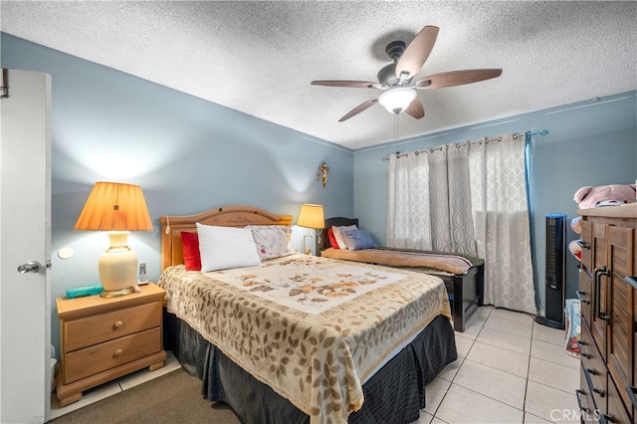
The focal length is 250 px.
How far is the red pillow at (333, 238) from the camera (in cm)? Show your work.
Endpoints: (328, 227), (336, 249)
Actual size ≈ 34.8 cm
Size in pixels = √((336 − 328)² + (249 − 227)²) = 23 px
Depth = focal length × actual size / size in pixels = 250 × 34.8 / 23 = 378.3 cm
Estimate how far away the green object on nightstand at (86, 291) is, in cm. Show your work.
Endpoints: (65, 294), (102, 288)
Actual size ≈ 28.0 cm
Size in pixels = √((102 − 65)² + (294 − 288)²) = 37 px
Depth = focal length × actual size / size in pixels = 250 × 28.0 / 37 = 189.2 cm
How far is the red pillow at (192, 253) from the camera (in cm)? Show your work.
Endpoints: (188, 231), (193, 271)
Actual size ≈ 35.9 cm
Size in pixels = √((193 − 188)² + (271 − 231)²) = 40 px
Depth = focal length × actual size / size in pixels = 250 × 35.9 / 40 = 224.4 cm
